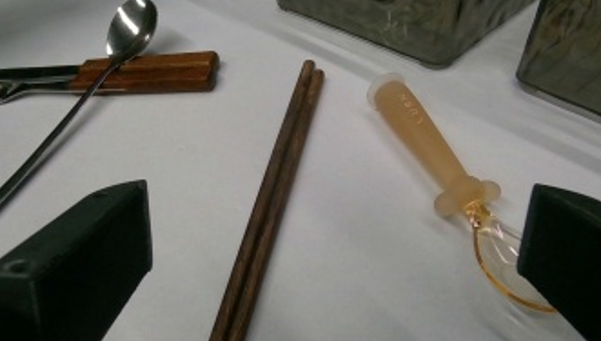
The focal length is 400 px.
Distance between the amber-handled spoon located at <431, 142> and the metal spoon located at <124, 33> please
21.2 centimetres.

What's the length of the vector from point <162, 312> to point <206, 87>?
13.7 centimetres.

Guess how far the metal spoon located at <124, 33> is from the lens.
26.1 centimetres.

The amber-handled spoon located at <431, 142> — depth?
17.2 centimetres.

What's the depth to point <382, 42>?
24.1 centimetres.

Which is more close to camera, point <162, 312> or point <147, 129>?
Point <162, 312>.

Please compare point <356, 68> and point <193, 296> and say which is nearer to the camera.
Point <193, 296>.

